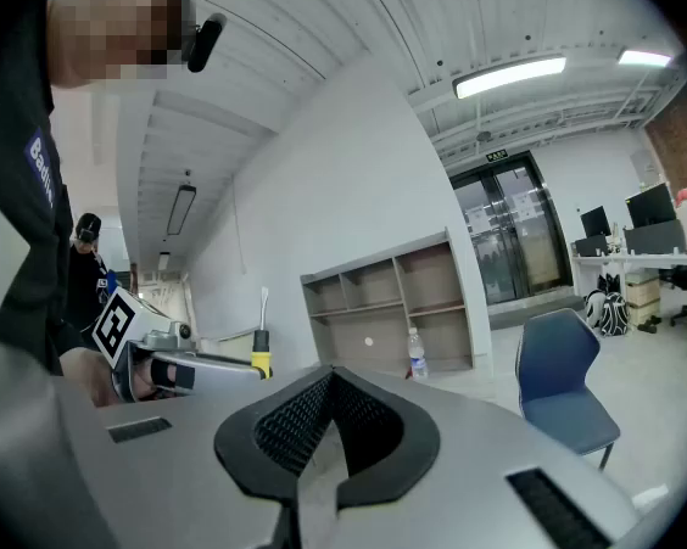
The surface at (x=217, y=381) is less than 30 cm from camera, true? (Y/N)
Y
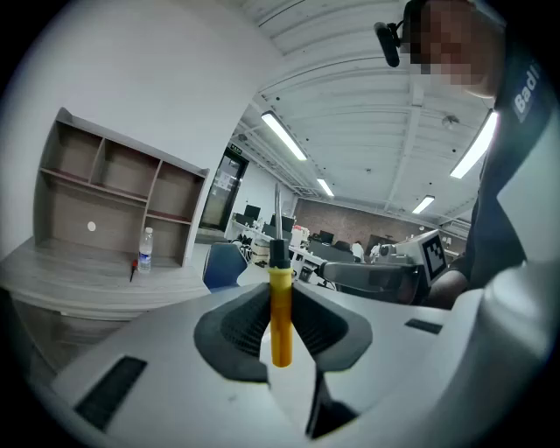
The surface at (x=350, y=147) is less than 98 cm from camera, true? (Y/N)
N
